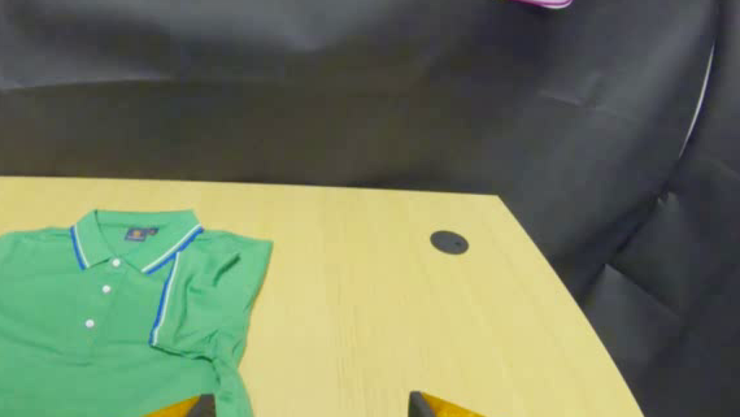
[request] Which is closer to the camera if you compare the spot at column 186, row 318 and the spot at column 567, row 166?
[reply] the spot at column 186, row 318
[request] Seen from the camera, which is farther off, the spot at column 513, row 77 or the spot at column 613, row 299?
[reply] the spot at column 613, row 299
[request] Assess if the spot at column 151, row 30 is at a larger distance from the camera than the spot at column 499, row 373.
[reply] yes
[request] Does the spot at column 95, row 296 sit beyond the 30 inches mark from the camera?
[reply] no
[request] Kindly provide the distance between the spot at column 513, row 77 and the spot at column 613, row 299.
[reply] 22.7 inches
